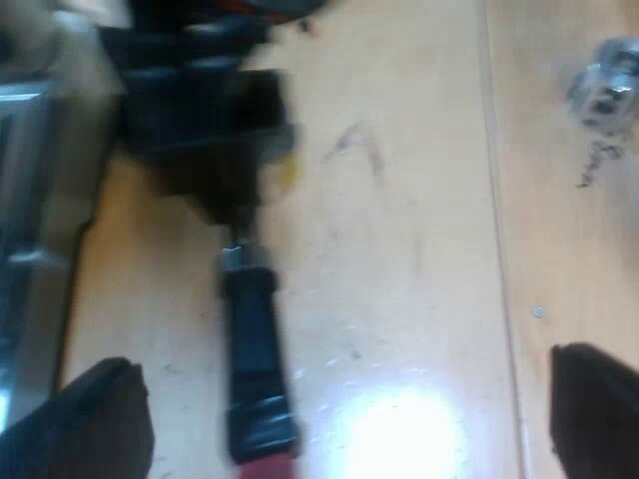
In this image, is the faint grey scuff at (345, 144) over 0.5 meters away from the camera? no
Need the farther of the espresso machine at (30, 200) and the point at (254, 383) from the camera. The espresso machine at (30, 200) is deeper.
